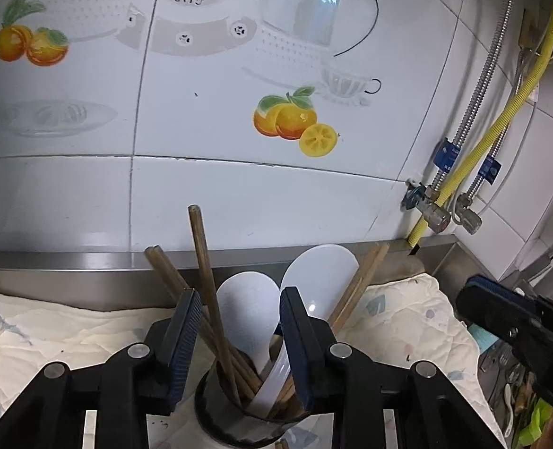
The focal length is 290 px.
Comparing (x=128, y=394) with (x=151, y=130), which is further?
(x=151, y=130)

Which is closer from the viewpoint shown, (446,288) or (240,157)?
(240,157)

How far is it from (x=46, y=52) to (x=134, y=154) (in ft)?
0.384

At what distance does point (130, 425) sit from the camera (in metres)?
0.048

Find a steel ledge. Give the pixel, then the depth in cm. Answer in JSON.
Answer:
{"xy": [50, 258], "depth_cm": 22.7}

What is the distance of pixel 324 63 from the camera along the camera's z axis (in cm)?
23.4

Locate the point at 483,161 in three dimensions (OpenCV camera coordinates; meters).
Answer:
(0.377, -0.109, 0.419)

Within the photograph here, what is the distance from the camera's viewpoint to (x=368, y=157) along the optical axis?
0.331m

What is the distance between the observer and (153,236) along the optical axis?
278 millimetres

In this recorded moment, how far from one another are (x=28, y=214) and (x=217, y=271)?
20.7cm

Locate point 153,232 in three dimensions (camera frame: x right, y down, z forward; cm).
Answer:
(-12.3, 0.8, 27.5)

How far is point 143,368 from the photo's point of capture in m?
0.070

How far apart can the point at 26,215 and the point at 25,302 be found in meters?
0.101

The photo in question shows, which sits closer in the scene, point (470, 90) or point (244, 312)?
point (244, 312)

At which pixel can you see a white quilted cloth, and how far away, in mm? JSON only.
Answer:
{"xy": [17, 331], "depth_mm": 220}

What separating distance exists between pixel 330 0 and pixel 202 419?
42.0 cm

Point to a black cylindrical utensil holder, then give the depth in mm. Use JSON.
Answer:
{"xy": [235, 425], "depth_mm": 209}

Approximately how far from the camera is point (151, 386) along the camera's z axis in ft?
0.218

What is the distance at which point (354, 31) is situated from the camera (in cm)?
22.3

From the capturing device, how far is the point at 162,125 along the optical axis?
0.698 ft
